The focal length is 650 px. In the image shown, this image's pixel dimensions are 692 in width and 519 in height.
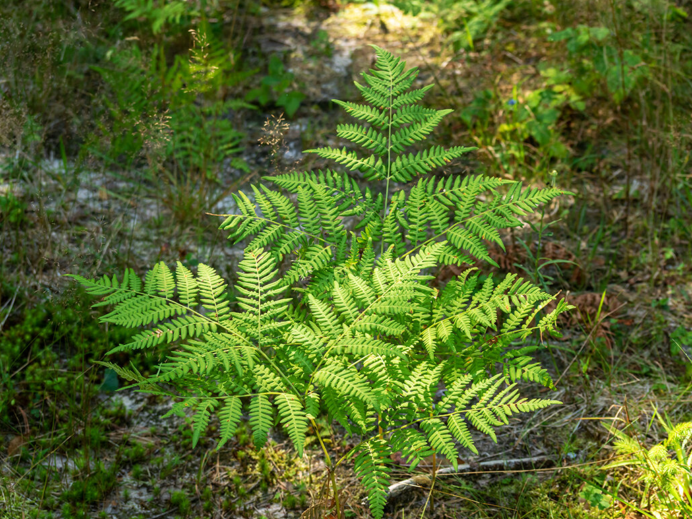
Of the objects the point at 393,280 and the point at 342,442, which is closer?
the point at 393,280

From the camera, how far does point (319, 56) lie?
5253 mm

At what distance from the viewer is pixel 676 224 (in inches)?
146

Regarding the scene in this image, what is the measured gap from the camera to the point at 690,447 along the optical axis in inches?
102

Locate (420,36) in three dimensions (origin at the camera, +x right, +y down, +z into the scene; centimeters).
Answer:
(62, -184, 537)

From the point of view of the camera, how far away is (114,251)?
9.79ft

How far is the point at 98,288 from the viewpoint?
6.66 ft

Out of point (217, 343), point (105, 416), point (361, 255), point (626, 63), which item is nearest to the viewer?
point (217, 343)

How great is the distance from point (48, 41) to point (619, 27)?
3601mm

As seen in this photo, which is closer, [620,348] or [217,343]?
[217,343]

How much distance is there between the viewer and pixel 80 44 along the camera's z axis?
15.4 ft

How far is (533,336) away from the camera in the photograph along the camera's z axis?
3.33 metres

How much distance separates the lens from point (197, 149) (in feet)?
13.2

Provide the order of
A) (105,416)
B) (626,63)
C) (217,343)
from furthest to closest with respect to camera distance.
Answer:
(626,63) → (105,416) → (217,343)

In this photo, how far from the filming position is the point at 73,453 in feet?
8.51

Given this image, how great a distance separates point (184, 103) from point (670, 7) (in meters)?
3.25

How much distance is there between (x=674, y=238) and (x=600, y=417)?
1490 mm

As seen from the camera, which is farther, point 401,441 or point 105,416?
point 105,416

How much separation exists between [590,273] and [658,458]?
134 centimetres

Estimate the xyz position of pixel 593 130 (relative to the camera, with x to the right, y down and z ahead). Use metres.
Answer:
(1.65, -0.86, 4.33)

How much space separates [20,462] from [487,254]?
200 centimetres

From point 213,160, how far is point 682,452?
2895mm

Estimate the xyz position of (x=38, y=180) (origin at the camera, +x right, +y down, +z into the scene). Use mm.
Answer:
(-1830, -471, 3924)
